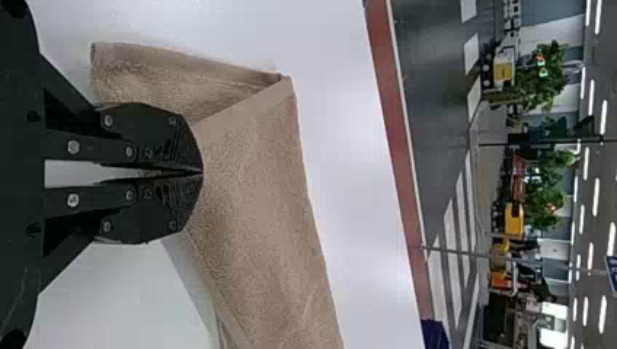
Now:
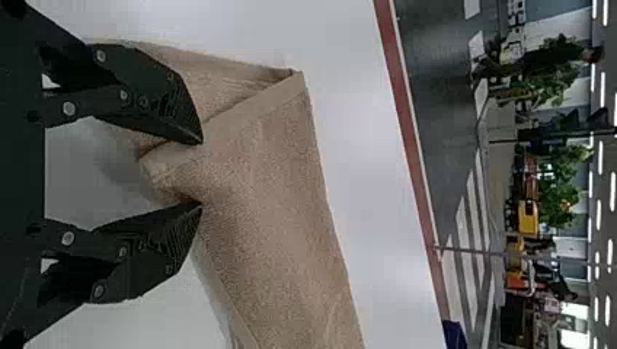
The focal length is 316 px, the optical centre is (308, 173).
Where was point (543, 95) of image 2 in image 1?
[533, 101]
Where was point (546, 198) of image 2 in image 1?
[532, 201]
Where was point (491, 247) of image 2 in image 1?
[477, 248]
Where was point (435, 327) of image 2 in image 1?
[413, 326]
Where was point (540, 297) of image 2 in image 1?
[522, 297]
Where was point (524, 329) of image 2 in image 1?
[505, 327]
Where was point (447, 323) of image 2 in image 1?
[427, 322]
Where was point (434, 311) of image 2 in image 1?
[412, 311]
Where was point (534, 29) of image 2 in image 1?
[529, 34]
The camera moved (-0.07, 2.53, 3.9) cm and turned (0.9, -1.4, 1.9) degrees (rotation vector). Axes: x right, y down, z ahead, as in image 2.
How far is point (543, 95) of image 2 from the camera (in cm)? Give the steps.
Match in image 1: (533, 101)
Lens distortion: small
Corrected for the turn = (533, 101) rotated by (-0.9, 1.4, -1.9) degrees = (541, 97)
Parallax in x = 541 - 543 = -2 px, too small to triangulate
Depth ≈ 741.6 cm
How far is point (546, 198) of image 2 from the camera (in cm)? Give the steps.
Match in image 1: (532, 201)
Lens distortion: small
Corrected for the turn = (532, 201) rotated by (-0.9, 1.4, -1.9) degrees = (545, 199)
Parallax in x = 545 - 546 = -1 px, too small to triangulate
Depth ≈ 942.9 cm
